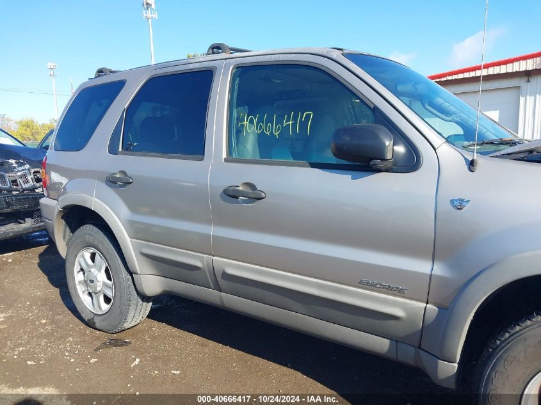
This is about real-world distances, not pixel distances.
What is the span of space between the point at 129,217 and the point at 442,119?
2211 millimetres

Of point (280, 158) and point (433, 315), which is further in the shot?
point (280, 158)

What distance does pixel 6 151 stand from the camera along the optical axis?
17.7ft

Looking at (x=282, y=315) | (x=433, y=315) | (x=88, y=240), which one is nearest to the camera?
(x=433, y=315)

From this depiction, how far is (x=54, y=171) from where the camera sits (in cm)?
373

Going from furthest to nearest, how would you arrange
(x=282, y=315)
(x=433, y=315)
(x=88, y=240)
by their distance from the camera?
(x=88, y=240), (x=282, y=315), (x=433, y=315)

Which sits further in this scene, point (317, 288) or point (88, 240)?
point (88, 240)

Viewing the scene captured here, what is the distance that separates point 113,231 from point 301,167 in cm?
164

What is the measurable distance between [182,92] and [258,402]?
2146 millimetres

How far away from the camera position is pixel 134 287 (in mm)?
3281

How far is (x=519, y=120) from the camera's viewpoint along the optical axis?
12578 mm

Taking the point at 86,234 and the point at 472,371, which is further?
the point at 86,234

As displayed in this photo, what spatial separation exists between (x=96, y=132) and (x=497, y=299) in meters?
3.07

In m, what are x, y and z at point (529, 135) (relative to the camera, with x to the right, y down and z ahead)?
(7.86, -2.04, 12.73)

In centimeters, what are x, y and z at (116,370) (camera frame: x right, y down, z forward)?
(-108, 118, 295)

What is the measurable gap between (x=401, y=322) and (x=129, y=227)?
2.03m

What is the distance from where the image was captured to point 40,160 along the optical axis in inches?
223

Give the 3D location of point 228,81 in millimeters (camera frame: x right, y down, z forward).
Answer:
(-278, -795, 2760)

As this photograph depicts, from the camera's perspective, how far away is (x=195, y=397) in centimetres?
262

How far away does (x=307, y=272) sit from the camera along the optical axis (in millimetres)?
2301

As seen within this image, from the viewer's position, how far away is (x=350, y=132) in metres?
2.02

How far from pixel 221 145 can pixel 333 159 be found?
78 cm

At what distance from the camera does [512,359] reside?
5.95ft
